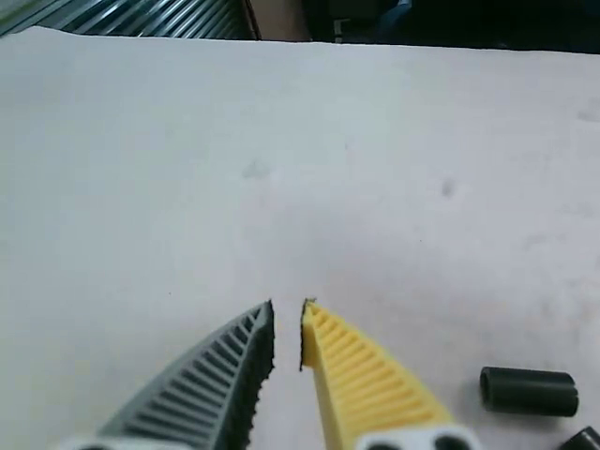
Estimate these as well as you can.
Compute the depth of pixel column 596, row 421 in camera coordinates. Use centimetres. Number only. 16.9
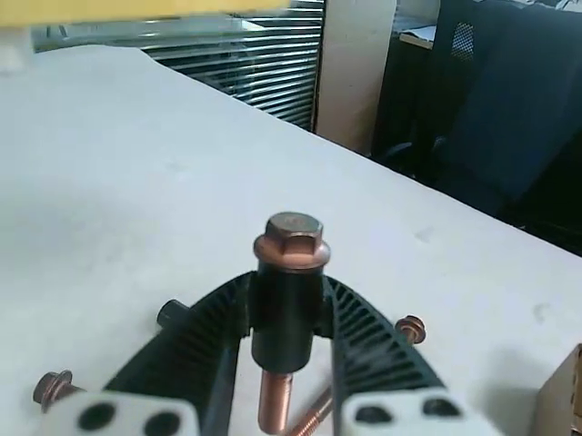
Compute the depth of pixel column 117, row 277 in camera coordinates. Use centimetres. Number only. 27.9
